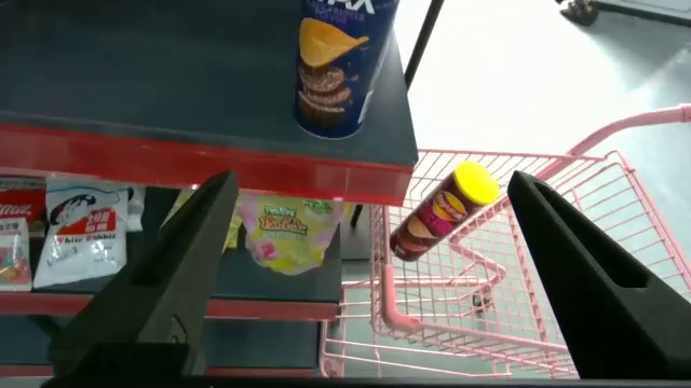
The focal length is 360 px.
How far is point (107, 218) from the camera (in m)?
0.623
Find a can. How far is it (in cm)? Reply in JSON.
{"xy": [347, 26], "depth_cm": 22.6}
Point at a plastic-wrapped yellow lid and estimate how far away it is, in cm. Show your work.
Location: (476, 183)
Edges: (458, 166), (493, 201)
Span in the image = sqrt((493 - 458)^2 + (201 - 166)^2) = 49 px
Physical span ≈ 6.6 cm
Distance from the camera = focal length * physical span / span in the image = 360 * 6.6 / 49 = 48.5 cm
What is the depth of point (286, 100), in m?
0.328
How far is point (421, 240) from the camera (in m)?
0.576
